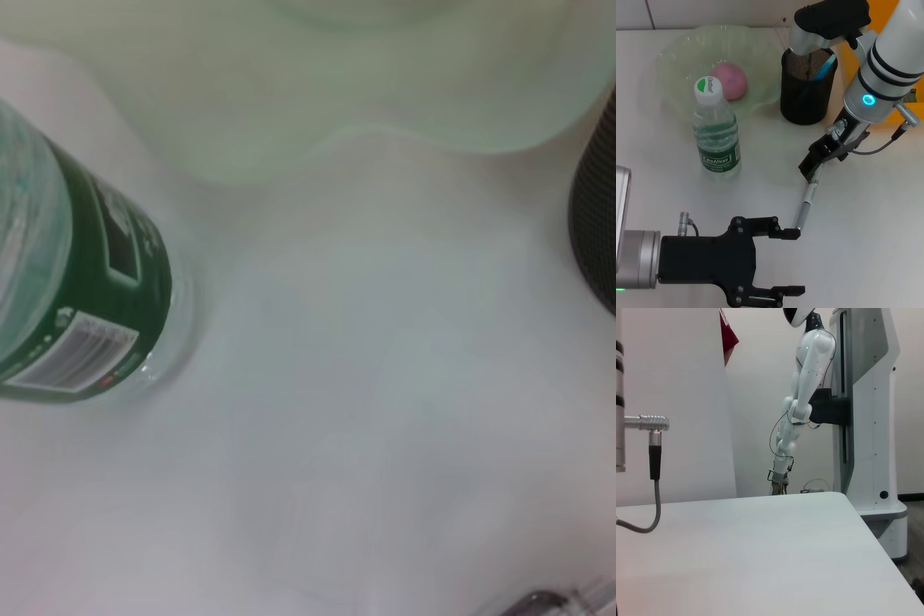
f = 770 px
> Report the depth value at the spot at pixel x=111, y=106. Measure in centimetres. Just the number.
24.7
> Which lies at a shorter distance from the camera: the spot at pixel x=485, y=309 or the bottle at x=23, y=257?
bottle at x=23, y=257
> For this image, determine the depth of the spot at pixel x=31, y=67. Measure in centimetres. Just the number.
25.5
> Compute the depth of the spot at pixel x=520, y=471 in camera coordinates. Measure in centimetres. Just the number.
20.6
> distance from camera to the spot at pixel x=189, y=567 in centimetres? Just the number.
21.7
